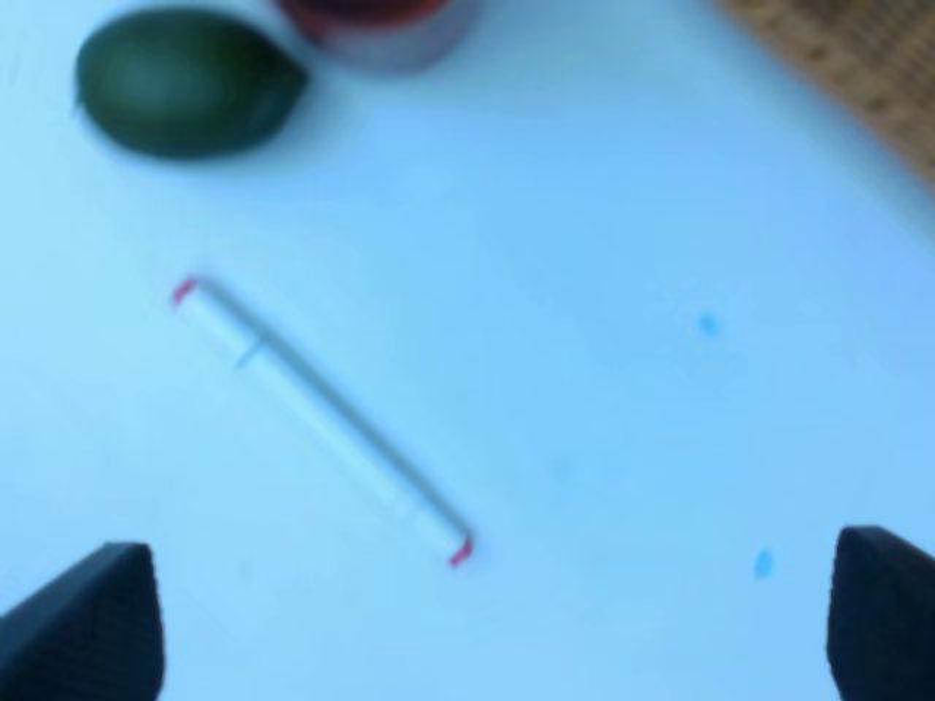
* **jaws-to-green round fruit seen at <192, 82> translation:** 9.3 cm to the left, then 4.6 cm up, then 20.5 cm forward
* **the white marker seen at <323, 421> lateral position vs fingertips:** 5.9 cm to the left
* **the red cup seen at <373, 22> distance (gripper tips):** 20.6 cm
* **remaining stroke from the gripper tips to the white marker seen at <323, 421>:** 21.0 cm
